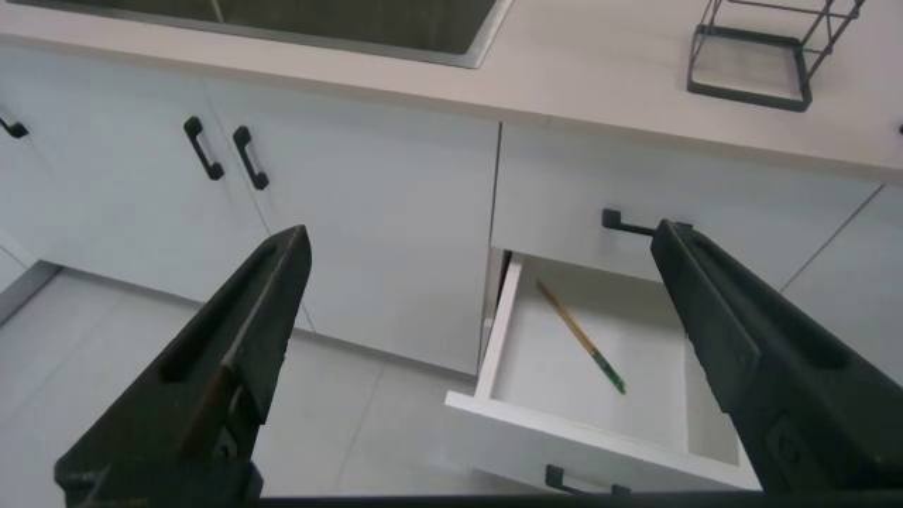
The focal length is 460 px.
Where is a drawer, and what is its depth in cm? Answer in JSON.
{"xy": [769, 210], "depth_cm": 49.9}
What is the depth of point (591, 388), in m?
0.719
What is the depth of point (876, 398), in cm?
7.0
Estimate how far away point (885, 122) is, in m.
0.479
